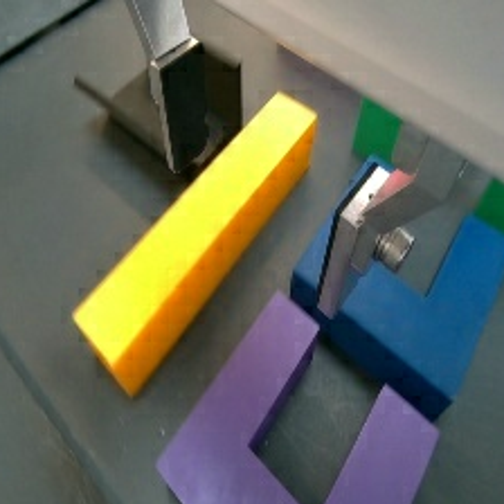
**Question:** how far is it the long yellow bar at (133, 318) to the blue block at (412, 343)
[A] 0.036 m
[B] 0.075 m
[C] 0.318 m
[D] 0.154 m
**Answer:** [D] 0.154 m

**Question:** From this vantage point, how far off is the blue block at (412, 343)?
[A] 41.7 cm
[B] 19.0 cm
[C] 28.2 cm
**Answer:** [B] 19.0 cm

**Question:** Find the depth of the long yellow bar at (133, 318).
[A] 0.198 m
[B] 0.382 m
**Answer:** [A] 0.198 m

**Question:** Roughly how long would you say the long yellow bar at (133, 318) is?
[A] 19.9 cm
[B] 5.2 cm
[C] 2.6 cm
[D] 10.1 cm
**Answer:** [A] 19.9 cm

